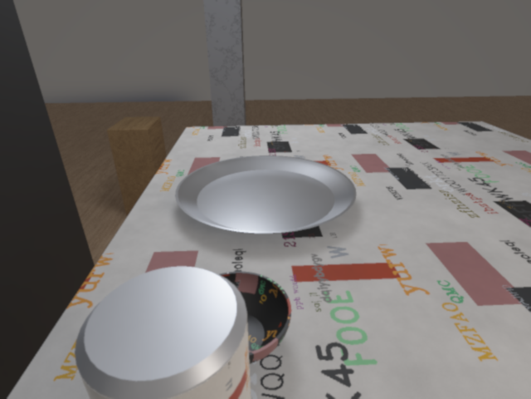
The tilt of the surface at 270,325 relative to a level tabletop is 39 deg.
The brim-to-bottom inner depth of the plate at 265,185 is 1.7 cm.
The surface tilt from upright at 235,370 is 0 deg.
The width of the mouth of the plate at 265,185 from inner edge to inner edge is 25.2 cm.
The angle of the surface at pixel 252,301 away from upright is 46 deg.
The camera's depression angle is 27 deg.
